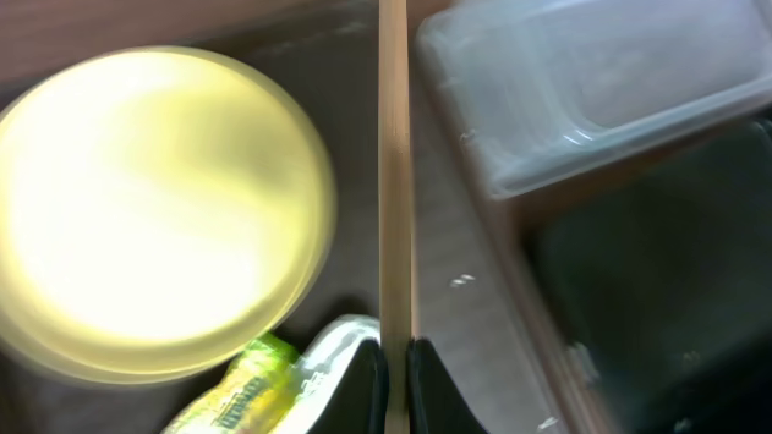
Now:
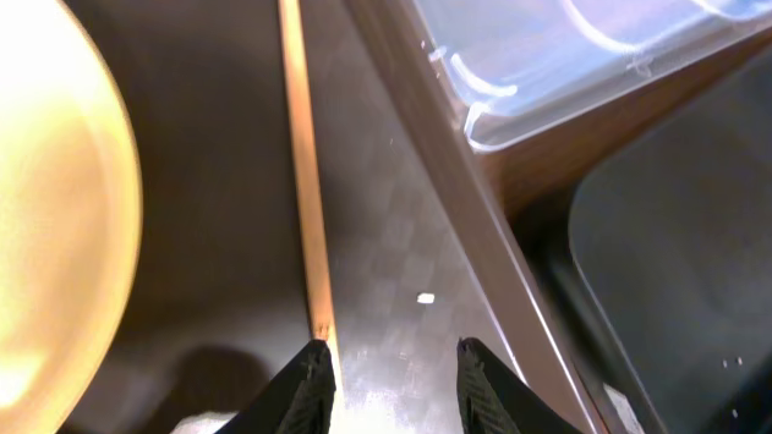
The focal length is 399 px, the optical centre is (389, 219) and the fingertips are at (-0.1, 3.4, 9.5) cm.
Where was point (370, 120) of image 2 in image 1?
[434, 176]
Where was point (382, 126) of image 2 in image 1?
[439, 182]
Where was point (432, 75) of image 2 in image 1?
[470, 153]
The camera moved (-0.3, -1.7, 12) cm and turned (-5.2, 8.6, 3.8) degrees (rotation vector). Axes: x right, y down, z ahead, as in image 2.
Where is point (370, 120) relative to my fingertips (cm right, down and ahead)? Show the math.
In image 1: (434, 176)
Lens distortion: small, but the point shifts too little to triangulate reliably
Depth ≈ 15.0 cm
Right of the camera = (x - centre x) * depth / focal length = (370 - 389) * 15.0 / 399 = -0.7 cm
Down from the camera = (y - centre y) * depth / focal length = (120 - 219) * 15.0 / 399 = -3.7 cm
Offset = (right, down, depth) - fingertips = (-0.7, -3.7, 15.0) - (-0.1, 3.4, 9.5) = (-0.6, -7.1, 5.5) cm
Between the fingers? no
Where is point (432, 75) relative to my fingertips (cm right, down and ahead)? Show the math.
In image 1: (470, 153)
Lens distortion: small
With the camera's turn undone = (470, 153) rotated by (5.2, -8.6, -3.8) degrees = (404, 113)
Parallax in y = 113 - 75 = 38 px
Pixels from centre = 113 - 219 = -106 px
Depth = (focal length * move down - pixels from centre * move ahead) / parallax = (399 * (-1.7) - (-106) * 12) / 38 = (-678.3 - (-1272)) / 38 = 593.7 / 38 = 15.6 cm
Right of the camera = (x - centre x) * depth / focal length = (432 - 389) * 15.6 / 399 = 1.7 cm
Down from the camera = (y - centre y) * depth / focal length = (75 - 219) * 15.6 / 399 = -5.6 cm
Offset = (right, down, depth) - fingertips = (1.7, -5.6, 15.6) - (-0.1, 3.4, 9.5) = (1.8, -9.0, 6.1) cm
Between the fingers? no
